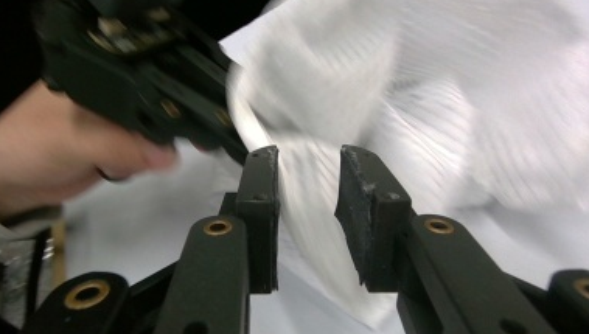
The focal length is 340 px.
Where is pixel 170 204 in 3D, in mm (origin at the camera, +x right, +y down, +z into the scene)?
(-107, 32, 288)

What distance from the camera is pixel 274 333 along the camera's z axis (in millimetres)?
198

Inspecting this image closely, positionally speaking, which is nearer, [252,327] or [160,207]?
[252,327]

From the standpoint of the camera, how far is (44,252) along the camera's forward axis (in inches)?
11.71

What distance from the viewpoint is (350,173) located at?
9.2 cm

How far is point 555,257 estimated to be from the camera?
0.179 meters

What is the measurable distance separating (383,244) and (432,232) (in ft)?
0.039

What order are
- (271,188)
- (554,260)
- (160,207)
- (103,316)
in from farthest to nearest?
1. (160,207)
2. (554,260)
3. (271,188)
4. (103,316)

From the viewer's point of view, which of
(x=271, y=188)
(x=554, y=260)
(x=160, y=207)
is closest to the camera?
(x=271, y=188)

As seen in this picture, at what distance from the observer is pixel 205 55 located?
0.190 meters

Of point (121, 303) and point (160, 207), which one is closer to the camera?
point (121, 303)

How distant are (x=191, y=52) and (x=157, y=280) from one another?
14.3 cm

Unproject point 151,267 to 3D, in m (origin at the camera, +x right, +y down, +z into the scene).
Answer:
(-0.108, 0.076, 0.253)

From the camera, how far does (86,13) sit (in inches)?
6.11

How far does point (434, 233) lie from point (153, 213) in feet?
0.876

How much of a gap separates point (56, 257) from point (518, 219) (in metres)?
0.352

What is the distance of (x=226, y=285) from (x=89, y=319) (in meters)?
0.021

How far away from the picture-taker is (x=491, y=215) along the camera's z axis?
8.00 inches

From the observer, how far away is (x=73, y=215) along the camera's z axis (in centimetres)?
31.6

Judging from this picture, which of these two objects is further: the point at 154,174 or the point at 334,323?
the point at 154,174

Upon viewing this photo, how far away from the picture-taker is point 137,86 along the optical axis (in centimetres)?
15.0

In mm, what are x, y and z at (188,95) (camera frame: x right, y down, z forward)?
(-51, -34, 161)
